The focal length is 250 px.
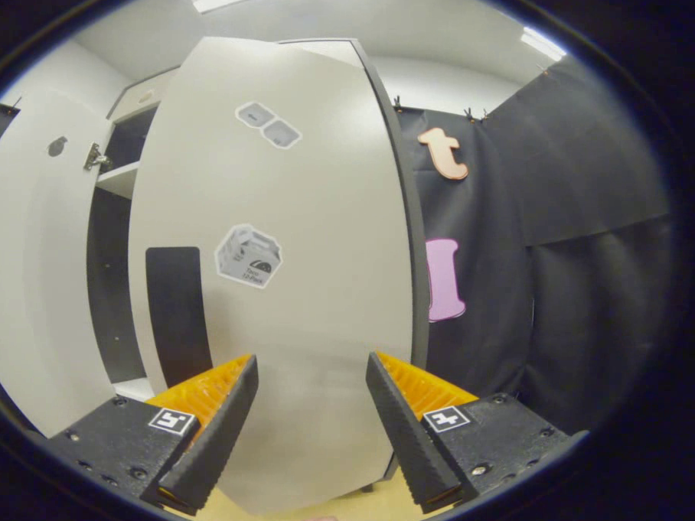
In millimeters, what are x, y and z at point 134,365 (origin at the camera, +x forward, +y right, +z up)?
(312, -420, -250)

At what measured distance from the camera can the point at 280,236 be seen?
22.5cm

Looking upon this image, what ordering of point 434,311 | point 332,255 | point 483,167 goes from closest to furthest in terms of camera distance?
point 332,255
point 434,311
point 483,167

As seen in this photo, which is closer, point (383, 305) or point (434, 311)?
point (383, 305)

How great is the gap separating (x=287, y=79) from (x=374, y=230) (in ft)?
0.877

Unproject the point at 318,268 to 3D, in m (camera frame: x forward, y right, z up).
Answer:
(0.234, -0.027, -0.009)

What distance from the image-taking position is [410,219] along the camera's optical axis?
0.875 feet

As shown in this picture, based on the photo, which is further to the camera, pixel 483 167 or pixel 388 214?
pixel 483 167

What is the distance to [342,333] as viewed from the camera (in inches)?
9.27

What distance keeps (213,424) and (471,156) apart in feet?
3.920

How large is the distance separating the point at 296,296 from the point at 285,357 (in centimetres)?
7.1

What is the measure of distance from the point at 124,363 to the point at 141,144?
1.787 feet

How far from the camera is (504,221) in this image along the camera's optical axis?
33.61 inches

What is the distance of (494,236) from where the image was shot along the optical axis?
850mm

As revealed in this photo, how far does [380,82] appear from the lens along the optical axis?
285mm

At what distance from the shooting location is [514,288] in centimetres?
82.5

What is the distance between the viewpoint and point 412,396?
101 millimetres

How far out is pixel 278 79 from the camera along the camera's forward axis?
0.787ft

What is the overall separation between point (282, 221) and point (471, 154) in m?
1.041

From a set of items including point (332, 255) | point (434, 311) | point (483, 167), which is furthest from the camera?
point (483, 167)

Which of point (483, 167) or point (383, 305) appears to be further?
point (483, 167)

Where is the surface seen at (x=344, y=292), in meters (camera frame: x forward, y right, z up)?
(0.239, -0.003, -0.036)

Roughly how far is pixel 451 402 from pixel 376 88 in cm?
40.6
